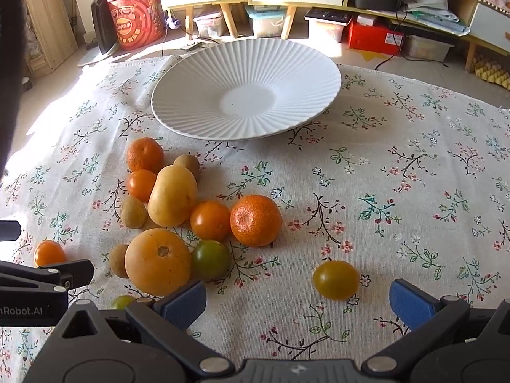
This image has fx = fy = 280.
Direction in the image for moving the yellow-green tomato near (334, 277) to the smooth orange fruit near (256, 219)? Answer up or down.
up
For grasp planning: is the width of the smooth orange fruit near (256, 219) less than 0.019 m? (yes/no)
no
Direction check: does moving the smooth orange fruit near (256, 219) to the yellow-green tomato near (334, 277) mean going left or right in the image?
right
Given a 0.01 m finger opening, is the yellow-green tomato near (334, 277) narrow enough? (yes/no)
no
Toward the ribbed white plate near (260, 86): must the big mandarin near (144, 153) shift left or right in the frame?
right
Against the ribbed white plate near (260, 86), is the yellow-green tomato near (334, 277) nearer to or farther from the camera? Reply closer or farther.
closer
